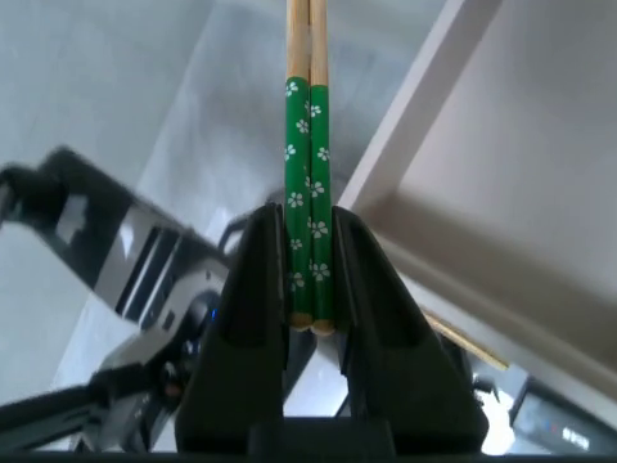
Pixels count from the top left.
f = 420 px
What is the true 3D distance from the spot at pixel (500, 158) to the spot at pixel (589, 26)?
About 17.2 centimetres, straight-line.

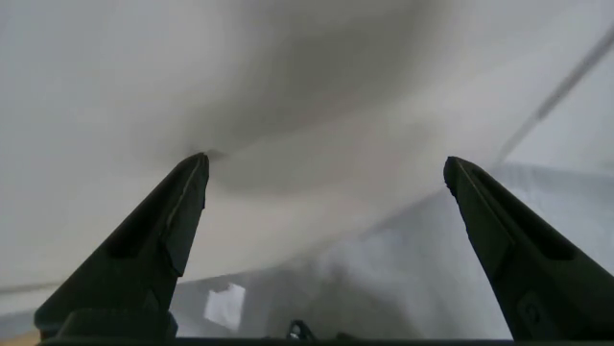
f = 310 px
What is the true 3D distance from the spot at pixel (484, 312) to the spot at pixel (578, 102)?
About 42.7 centimetres, straight-line.

